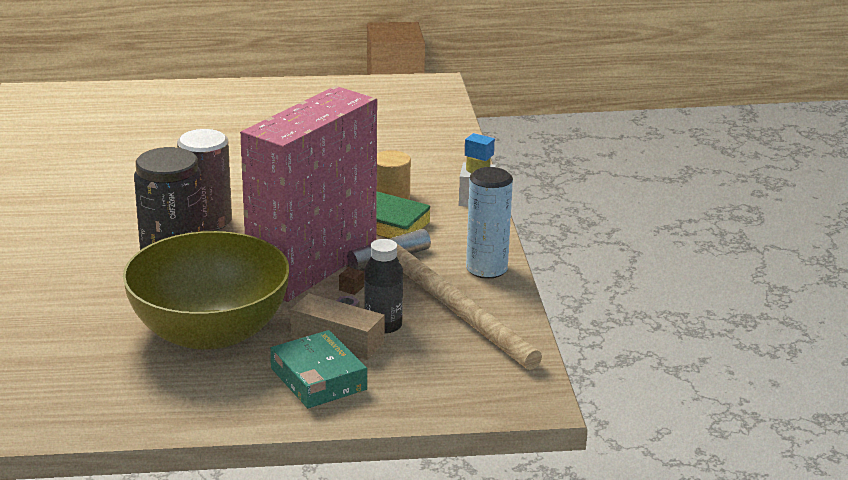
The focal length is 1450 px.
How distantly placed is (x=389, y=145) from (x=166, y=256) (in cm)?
52.4

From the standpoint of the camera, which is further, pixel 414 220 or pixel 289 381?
pixel 414 220

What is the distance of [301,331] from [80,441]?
0.966 ft

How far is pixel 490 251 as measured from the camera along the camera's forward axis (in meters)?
1.798

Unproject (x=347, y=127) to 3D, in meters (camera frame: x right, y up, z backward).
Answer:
(-0.092, 0.136, -1.753)

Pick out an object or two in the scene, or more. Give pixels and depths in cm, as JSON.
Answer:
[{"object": "hammer", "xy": [451, 296], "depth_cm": 173.7}, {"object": "jar", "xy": [167, 194], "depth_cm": 177.1}]

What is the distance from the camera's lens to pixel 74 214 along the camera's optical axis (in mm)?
1948

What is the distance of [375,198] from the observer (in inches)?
72.89

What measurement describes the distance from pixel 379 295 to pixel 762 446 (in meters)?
1.665

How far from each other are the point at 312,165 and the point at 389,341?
228 millimetres

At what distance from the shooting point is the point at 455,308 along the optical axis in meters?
1.728

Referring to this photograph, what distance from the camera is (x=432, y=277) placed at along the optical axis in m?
1.772

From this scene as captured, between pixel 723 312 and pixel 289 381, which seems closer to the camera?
pixel 289 381

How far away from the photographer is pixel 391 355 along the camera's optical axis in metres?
1.663

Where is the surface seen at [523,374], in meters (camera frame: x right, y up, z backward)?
(0.112, -0.151, -1.635)

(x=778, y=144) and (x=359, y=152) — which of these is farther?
(x=778, y=144)

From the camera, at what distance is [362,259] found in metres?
1.819

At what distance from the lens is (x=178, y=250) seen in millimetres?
1741
